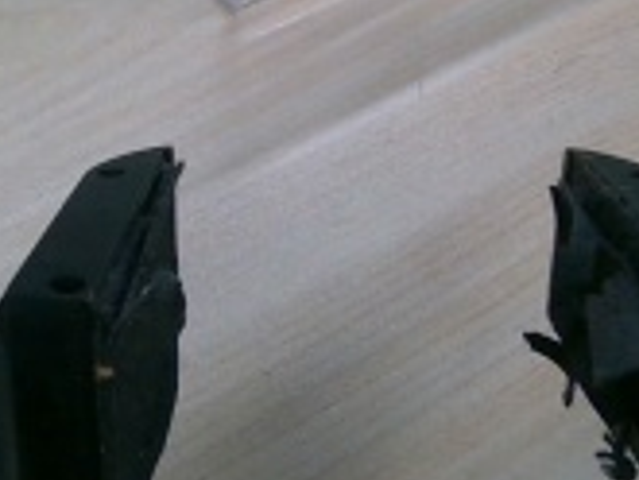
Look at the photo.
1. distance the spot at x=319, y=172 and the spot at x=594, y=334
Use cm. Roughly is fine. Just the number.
8
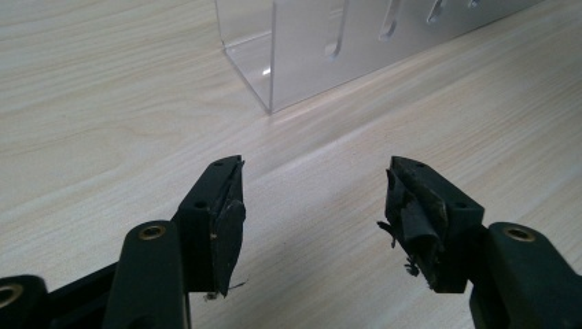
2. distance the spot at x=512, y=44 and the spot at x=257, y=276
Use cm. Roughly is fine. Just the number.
26
